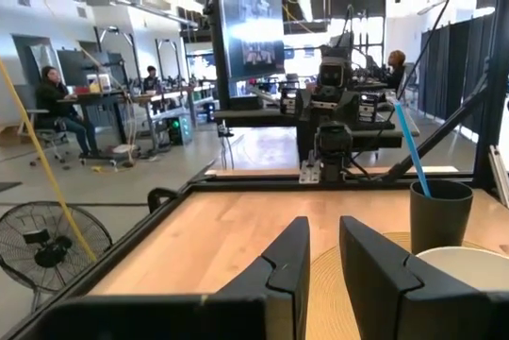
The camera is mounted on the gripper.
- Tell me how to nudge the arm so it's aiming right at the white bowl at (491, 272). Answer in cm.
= 22.3 right, then 17.6 down
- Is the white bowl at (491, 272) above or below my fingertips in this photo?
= below
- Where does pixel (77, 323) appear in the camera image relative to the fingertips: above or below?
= below
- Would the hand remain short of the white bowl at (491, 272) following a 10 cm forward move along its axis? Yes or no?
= yes
